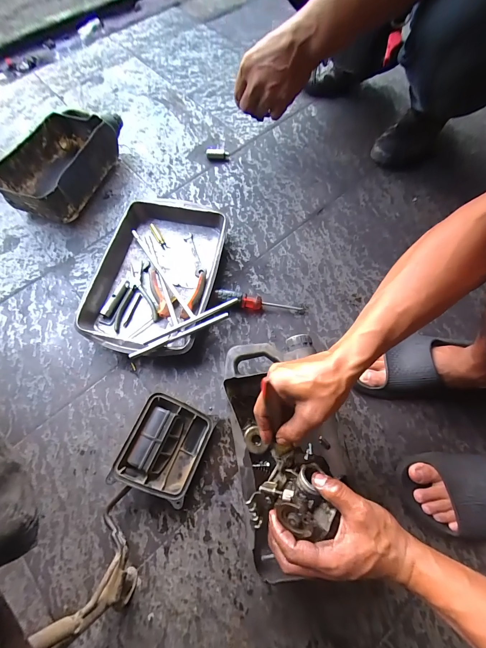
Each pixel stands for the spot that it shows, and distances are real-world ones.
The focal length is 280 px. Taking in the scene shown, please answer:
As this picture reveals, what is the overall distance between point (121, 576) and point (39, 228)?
731 mm

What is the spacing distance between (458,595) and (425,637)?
24.6cm

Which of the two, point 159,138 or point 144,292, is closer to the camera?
point 144,292

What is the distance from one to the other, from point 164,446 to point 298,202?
603 mm

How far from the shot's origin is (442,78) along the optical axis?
1.279 ft

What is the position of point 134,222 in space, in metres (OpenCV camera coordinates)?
(-0.255, -0.238, 0.665)

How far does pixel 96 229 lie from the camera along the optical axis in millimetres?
683

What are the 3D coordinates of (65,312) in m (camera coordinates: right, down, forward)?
(-0.381, -0.025, 0.603)

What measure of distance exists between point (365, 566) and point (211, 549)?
265 millimetres

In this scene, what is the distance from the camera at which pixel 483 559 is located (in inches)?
16.92

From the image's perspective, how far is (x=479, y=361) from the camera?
0.41 meters

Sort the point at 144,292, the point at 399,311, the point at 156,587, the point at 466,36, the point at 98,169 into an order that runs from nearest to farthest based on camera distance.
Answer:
the point at 399,311
the point at 466,36
the point at 156,587
the point at 144,292
the point at 98,169

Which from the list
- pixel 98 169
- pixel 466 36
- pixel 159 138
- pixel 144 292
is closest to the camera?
pixel 466 36

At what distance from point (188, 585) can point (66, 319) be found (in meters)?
0.53

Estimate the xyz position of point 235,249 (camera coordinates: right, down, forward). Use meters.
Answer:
(-0.017, -0.170, 0.643)

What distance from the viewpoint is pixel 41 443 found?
510 millimetres

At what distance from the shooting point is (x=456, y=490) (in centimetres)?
42.1

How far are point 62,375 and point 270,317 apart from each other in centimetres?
42.7

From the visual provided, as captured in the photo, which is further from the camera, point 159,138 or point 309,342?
point 159,138

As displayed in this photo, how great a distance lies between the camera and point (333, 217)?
658 mm

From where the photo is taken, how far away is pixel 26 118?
83.3 centimetres

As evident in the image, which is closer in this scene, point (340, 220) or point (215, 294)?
point (215, 294)

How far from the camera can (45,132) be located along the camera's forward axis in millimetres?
715
